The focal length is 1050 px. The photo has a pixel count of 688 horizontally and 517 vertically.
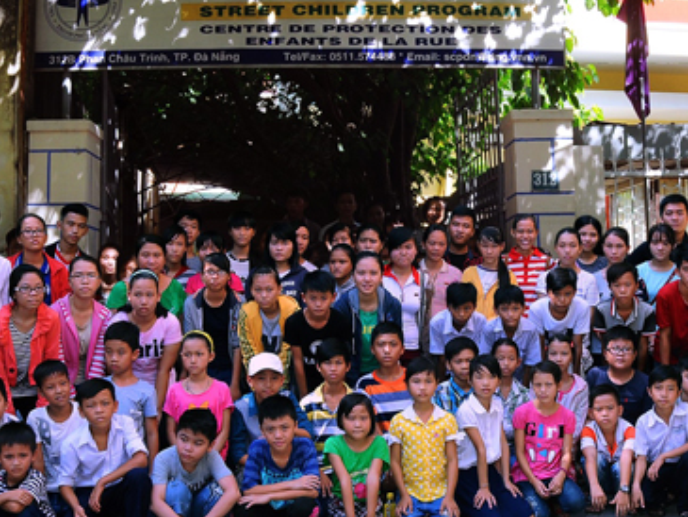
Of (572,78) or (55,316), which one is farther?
(572,78)

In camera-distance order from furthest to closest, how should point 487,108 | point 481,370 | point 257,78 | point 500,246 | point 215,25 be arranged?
point 257,78 → point 487,108 → point 215,25 → point 500,246 → point 481,370

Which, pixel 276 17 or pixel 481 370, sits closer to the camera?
pixel 481 370

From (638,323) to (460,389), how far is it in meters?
1.18

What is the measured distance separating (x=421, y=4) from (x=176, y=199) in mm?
8081

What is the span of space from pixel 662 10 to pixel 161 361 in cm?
1281

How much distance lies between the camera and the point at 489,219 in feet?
28.9

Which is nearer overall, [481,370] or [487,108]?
[481,370]

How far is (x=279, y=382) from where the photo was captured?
5.41 metres

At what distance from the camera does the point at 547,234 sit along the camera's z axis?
7.95 metres

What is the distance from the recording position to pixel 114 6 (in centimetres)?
774

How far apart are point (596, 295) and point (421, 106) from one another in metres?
4.93

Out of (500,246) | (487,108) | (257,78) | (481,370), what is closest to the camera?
(481,370)

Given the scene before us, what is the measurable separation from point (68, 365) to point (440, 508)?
6.75 ft

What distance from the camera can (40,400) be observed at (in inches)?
213

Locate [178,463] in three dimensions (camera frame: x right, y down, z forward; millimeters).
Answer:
(-777, 956, 4987)

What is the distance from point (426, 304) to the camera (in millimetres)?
6247

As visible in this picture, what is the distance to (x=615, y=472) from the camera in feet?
17.9

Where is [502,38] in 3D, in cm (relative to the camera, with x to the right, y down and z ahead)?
(119, -165, 783)

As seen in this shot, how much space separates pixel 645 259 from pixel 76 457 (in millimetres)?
3656

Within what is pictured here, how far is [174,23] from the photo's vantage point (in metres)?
7.75

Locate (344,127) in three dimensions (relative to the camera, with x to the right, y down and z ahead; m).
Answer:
(0.00, -1.36, 10.83)

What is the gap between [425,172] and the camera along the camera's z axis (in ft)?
46.3
